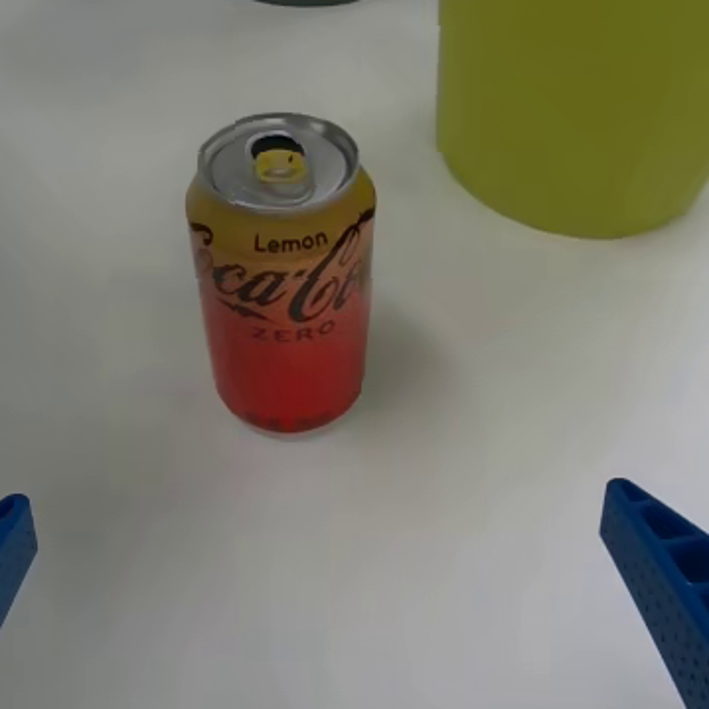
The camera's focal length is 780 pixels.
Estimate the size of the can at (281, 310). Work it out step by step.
Actual size ~ 12.9 cm
Endpoints: (281, 113), (281, 433)
Size in the image = 433 - 113 = 320 px
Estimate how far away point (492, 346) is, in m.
0.366
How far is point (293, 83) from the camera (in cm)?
53.2
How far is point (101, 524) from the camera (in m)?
0.298
